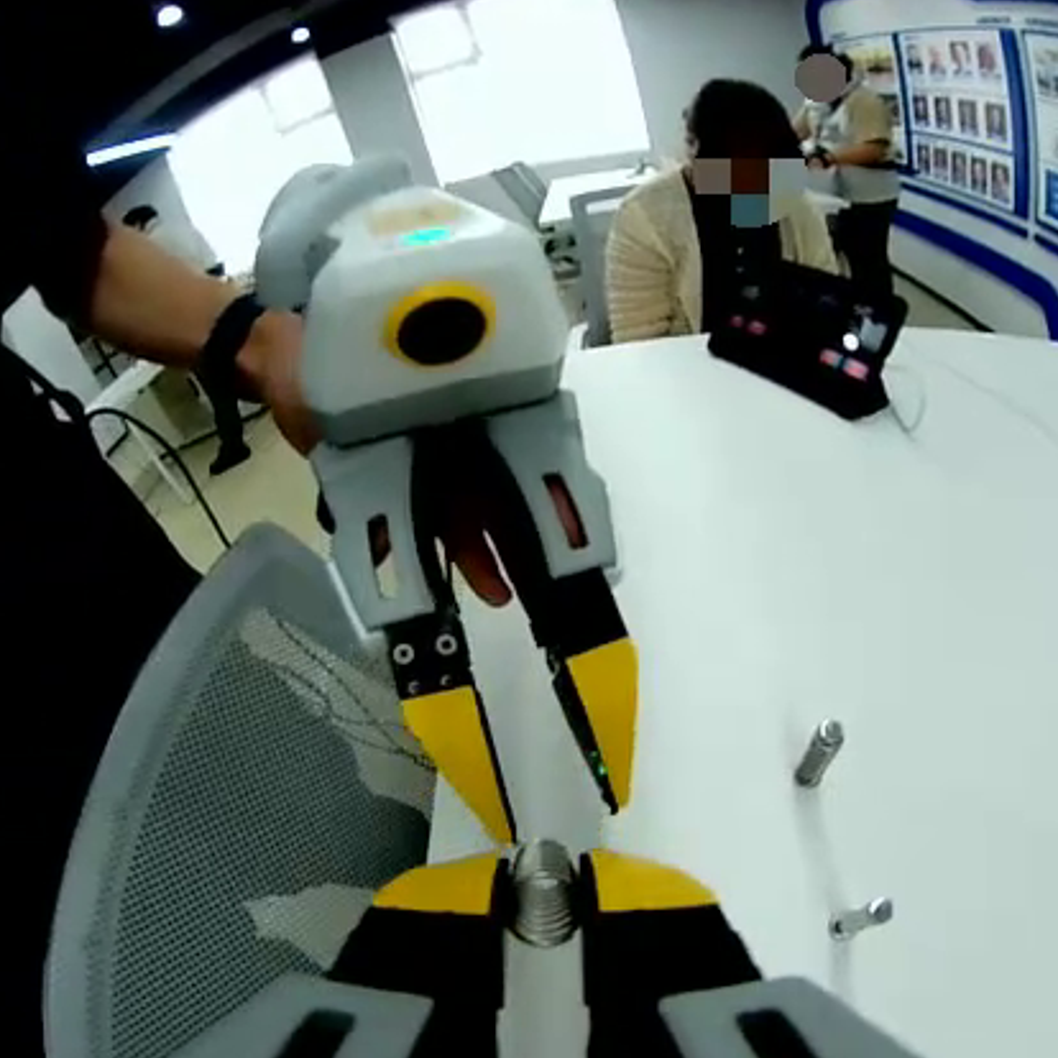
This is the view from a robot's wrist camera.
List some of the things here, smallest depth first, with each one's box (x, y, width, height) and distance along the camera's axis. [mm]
1. black wristband: [194, 294, 72, 97]; 204 mm
2. black tablet device: [708, 261, 199, 158]; 478 mm
3. gray mesh chair: [570, 187, 61, 161]; 1009 mm

